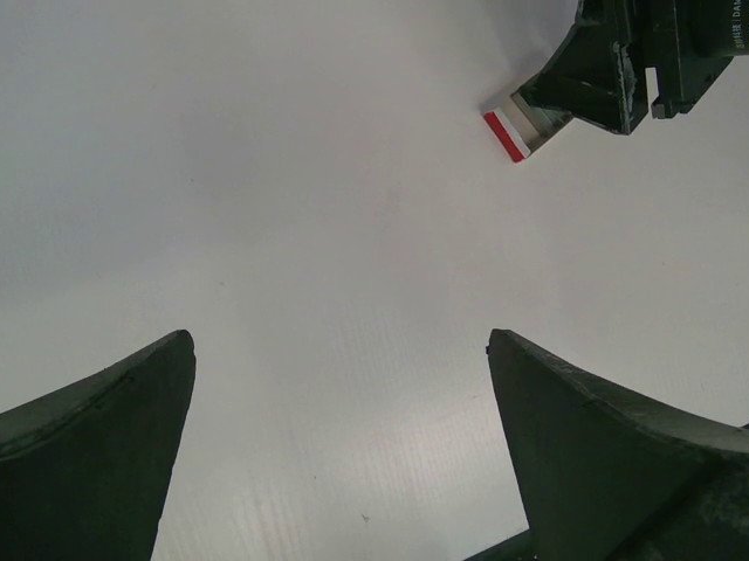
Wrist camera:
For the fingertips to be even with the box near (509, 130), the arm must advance 19.6 centimetres.
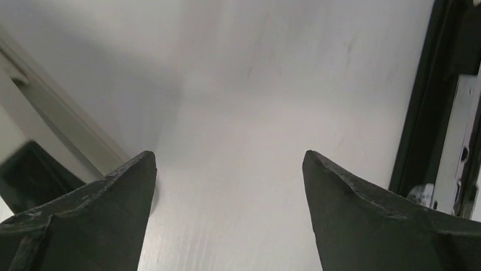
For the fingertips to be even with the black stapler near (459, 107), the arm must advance 4.2 centimetres.
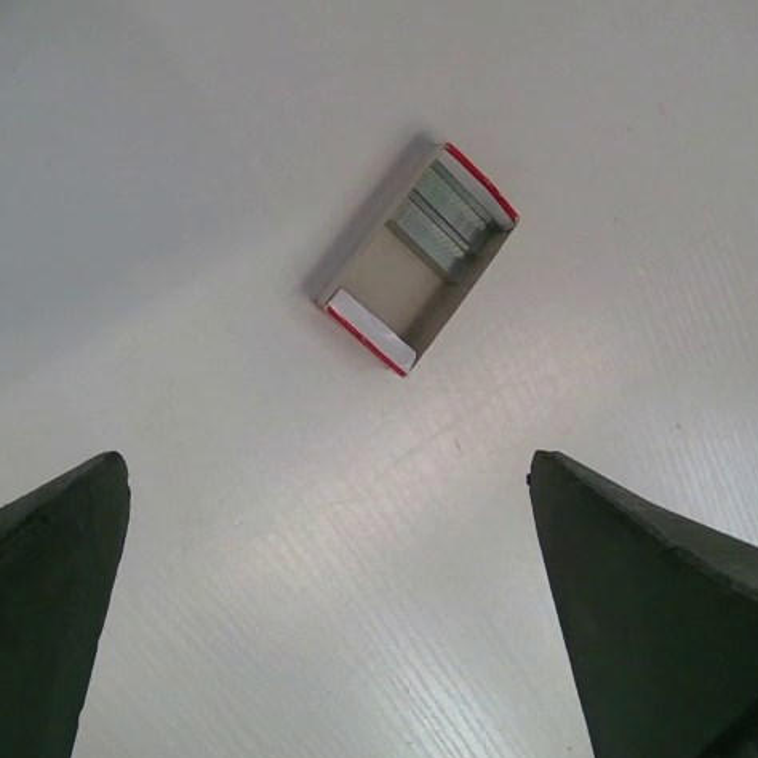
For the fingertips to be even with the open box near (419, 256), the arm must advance 10.0 centimetres.
